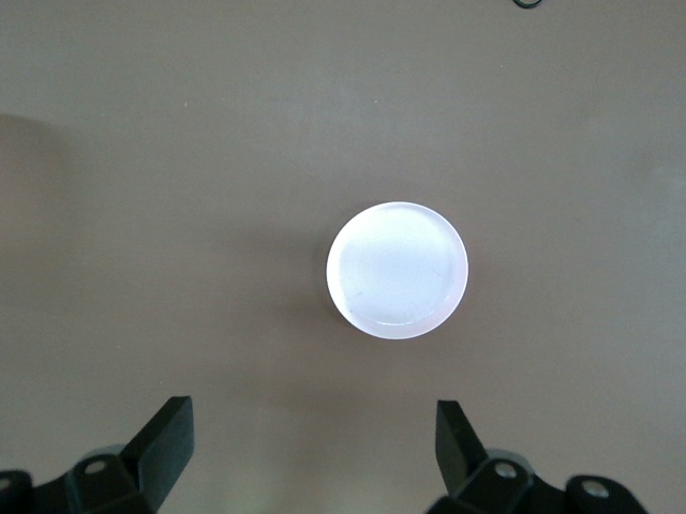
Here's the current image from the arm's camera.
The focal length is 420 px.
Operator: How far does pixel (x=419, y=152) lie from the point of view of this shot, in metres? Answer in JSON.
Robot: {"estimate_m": 0.534}
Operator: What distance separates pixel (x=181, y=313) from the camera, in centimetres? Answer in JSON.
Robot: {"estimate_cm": 58.0}
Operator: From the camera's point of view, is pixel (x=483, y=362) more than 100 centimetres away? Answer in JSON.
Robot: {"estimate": false}
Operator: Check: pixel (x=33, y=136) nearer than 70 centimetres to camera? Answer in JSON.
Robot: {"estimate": true}
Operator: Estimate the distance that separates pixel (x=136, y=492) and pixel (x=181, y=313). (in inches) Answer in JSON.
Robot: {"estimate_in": 20.0}
